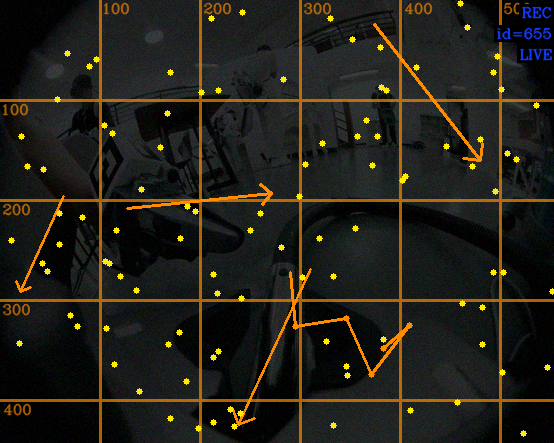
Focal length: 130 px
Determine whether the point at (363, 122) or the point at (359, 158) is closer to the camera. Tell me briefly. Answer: The point at (359, 158), I think.
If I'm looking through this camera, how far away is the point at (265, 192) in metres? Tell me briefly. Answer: About 0.680 m from the camera.
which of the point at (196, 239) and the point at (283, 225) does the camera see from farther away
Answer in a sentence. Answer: I think the point at (283, 225).
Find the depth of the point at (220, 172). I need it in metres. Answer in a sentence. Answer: It's about 3.390 m away.
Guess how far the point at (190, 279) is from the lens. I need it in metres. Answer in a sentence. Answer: I'd say 0.247 m.
